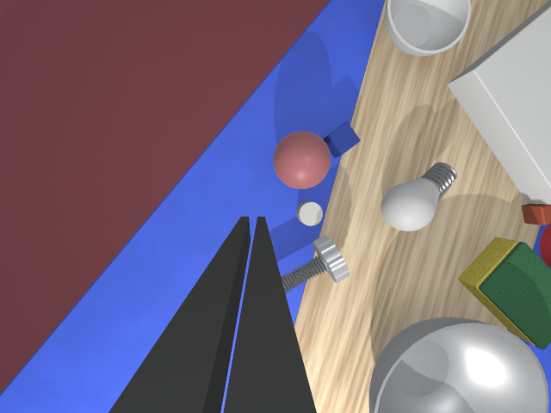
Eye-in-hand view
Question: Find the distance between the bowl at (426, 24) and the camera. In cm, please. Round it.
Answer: About 27 centimeters.

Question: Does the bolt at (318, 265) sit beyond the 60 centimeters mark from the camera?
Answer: Nope.

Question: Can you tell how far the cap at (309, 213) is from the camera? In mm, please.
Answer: About 265 millimeters.

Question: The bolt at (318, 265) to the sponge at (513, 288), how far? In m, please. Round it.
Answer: About 0.22 meters.

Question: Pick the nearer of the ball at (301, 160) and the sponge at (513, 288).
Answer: The ball.

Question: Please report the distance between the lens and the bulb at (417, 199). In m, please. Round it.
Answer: About 0.24 meters.

